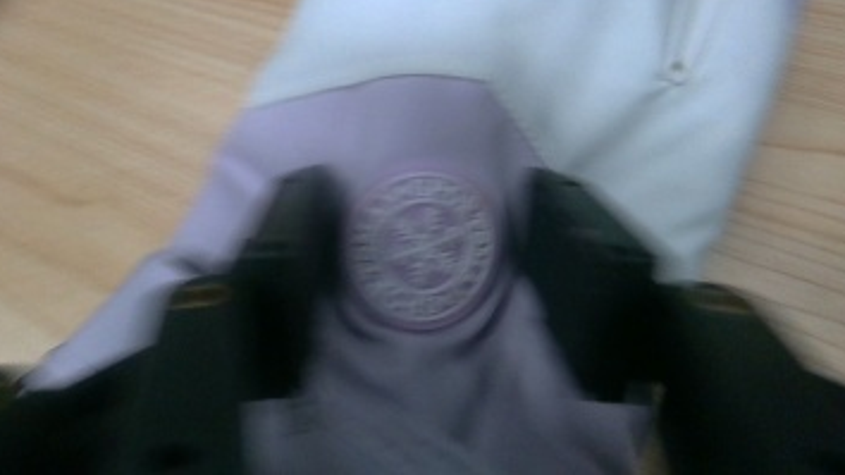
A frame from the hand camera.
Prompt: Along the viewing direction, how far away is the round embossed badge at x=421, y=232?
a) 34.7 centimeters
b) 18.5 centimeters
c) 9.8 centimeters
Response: c

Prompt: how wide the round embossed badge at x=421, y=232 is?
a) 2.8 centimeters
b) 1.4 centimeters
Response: a

